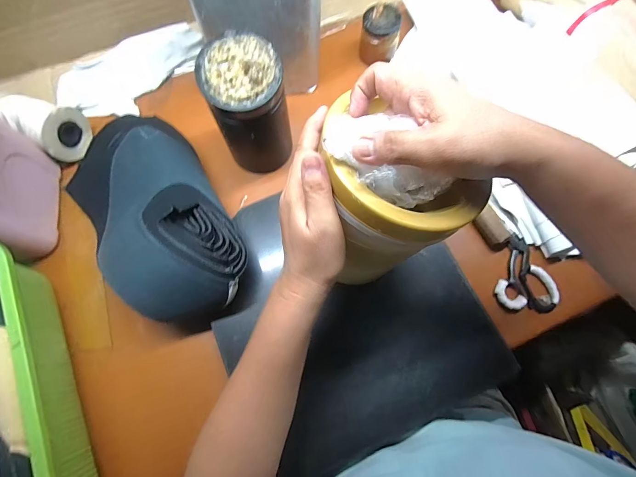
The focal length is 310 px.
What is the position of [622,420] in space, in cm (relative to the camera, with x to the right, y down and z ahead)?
(66.2, 39.5, 67.6)

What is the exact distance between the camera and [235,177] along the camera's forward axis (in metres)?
0.46

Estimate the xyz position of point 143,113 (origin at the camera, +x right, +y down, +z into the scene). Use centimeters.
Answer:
(-27.5, -19.7, 49.0)

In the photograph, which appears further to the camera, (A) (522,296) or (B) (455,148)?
(A) (522,296)

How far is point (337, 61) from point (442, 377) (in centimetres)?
51.0

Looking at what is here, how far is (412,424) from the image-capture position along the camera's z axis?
355mm

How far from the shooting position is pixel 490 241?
1.374 ft

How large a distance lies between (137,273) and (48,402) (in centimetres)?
14.7

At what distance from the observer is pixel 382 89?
228 mm

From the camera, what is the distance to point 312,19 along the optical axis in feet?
1.31

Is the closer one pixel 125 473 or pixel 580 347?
pixel 125 473

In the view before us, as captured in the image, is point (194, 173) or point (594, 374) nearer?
point (194, 173)

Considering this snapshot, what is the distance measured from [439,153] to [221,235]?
25.4cm

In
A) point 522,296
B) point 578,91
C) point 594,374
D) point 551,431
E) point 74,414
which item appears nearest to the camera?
point 74,414

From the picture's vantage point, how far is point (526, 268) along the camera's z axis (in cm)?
41.3

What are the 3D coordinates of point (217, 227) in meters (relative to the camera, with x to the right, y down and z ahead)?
(-0.118, -0.013, 0.365)

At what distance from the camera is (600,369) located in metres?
0.71

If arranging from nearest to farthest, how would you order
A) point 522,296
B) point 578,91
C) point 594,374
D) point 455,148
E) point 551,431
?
point 455,148
point 522,296
point 578,91
point 551,431
point 594,374

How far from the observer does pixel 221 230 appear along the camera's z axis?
363mm

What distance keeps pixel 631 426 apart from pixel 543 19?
2.711 ft

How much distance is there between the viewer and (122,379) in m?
0.39

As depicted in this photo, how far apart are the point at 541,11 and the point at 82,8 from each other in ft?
2.18

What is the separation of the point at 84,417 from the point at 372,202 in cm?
41.0
